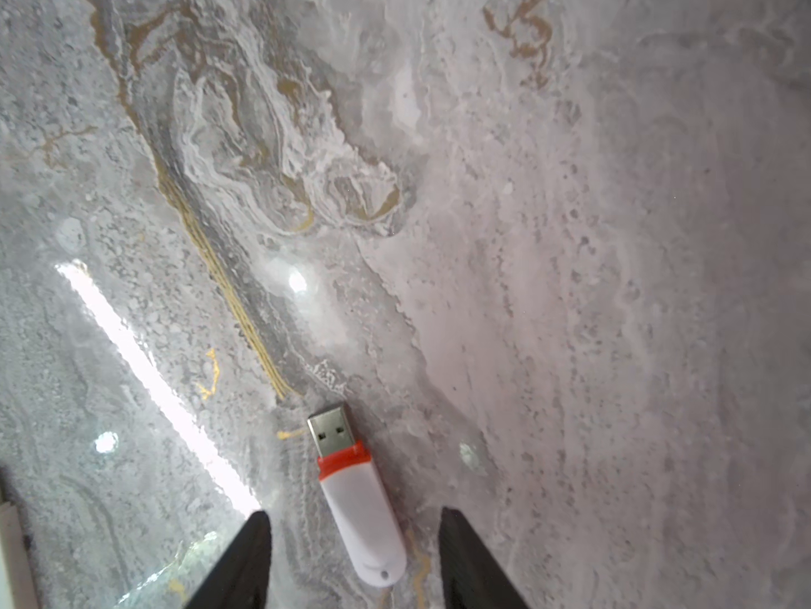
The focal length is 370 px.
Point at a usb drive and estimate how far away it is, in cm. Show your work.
Pixel: (352, 487)
Edges: (321, 412), (391, 584)
Apparent size = sqrt((391 - 321)^2 + (584 - 412)^2) = 186 px
Physical size ≈ 5.6 cm
Depth = focal length * physical size / apparent size = 370 * 5.6 / 186 = 11.1 cm
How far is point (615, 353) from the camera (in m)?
0.115
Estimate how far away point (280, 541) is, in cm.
12.8
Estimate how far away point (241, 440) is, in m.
0.126
